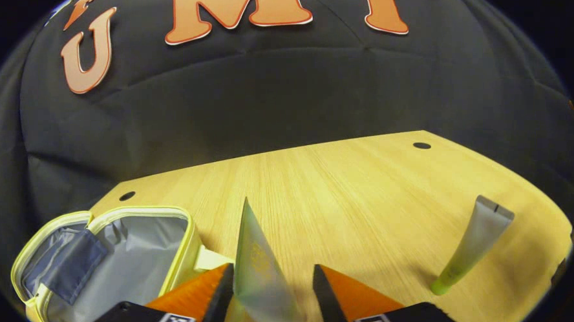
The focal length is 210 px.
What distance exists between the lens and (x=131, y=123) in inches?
18.99

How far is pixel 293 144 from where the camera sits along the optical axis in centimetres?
60.3

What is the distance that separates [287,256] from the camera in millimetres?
235

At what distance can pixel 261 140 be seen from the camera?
58.0cm

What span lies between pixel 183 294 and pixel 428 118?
826 mm

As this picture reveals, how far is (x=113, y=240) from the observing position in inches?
9.47

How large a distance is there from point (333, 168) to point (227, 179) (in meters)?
0.250

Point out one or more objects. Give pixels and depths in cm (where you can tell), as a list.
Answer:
- yellow-trimmed suitcase (121, 260): 21.7 cm
- wooden table (353, 195): 34.4 cm
- translucent frosted tube (259, 277)

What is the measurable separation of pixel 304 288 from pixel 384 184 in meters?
0.265

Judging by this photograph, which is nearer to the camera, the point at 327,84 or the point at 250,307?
the point at 250,307

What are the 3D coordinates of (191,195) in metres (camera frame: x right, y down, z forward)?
(-0.218, 0.085, 0.427)

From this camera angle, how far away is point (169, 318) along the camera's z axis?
5.2 cm

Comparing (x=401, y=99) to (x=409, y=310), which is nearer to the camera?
(x=409, y=310)

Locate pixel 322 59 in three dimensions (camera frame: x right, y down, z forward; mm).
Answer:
(98, -312, 487)

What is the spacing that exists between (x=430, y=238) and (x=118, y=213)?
0.491 meters

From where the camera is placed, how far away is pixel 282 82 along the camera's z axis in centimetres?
50.7

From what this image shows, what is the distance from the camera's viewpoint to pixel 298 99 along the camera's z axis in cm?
53.6

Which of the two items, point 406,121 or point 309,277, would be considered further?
point 406,121
